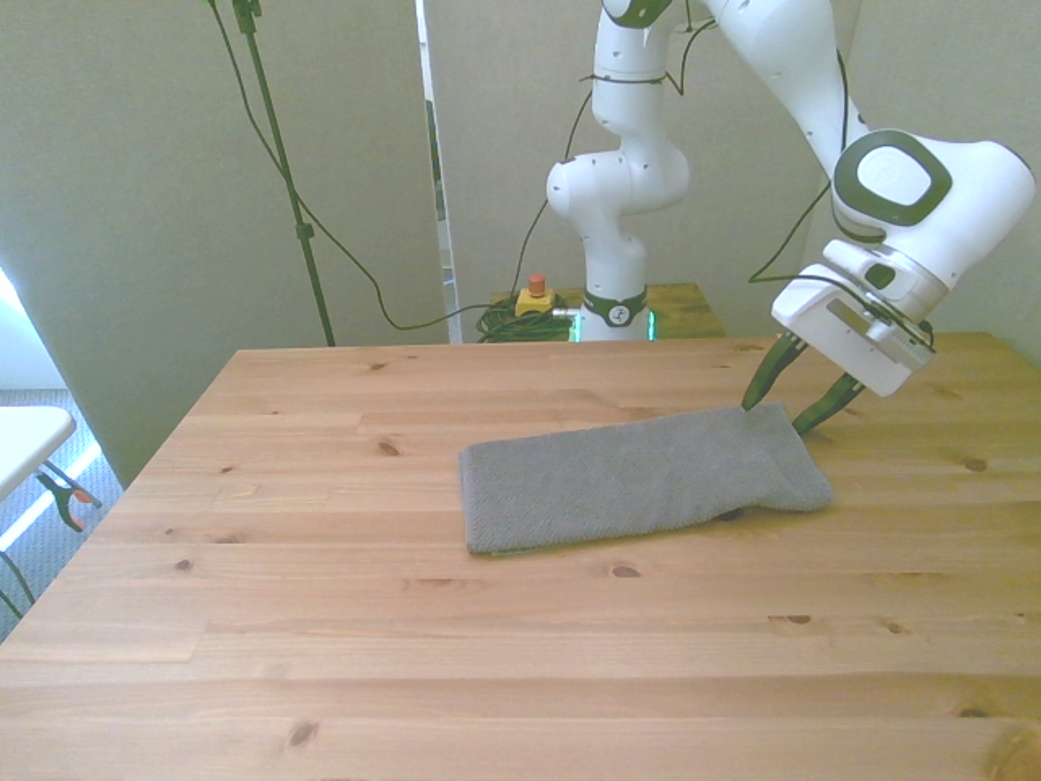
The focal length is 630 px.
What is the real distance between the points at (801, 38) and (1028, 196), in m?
0.283
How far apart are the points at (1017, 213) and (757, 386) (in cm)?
28.8
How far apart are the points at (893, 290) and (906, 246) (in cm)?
4.8
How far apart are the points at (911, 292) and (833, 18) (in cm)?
32.1
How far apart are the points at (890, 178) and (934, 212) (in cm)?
5.4
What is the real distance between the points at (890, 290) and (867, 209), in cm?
8.9
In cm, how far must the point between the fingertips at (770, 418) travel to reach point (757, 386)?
5.6
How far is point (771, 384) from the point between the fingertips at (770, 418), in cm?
5.8
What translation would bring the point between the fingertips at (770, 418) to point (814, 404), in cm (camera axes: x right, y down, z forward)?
5.5, -1.7, 0.8
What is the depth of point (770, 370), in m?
0.700
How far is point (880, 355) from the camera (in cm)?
69.8
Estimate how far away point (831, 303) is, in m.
0.656
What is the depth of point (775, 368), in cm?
69.4
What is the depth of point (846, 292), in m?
0.646
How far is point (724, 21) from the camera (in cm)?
72.7
